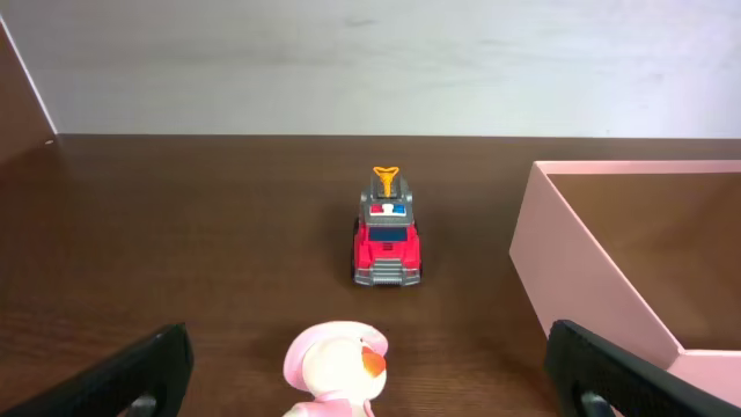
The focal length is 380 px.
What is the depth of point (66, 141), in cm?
61.5
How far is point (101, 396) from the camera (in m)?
0.065
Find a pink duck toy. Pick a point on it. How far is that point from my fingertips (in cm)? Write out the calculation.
Where the fingertips would meet: at (368, 342), depth ≈ 9.5 cm
Pink duck toy: at (336, 363), depth ≈ 22.9 cm
Ahead = object depth − fingertip depth = 22.9 − 9.5 = 13.4 cm
Right of the fingertips ≈ -2.1 cm
Down from the fingertips ≈ 6.0 cm
Total distance = √(ahead² + right² + down²) = √(13.4² + (-2.1)² + 6.0²) = 14.8 cm
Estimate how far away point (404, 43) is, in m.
0.550
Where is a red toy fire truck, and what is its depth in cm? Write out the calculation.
Pixel: (387, 260)
Opposite edges: (387, 168), (387, 284)
Apparent size = 284 − 168 = 116 px
Physical size ≈ 10.7 cm
Distance from the camera = focal length × physical size / apparent size = 380 × 10.7 / 116 = 35.1 cm
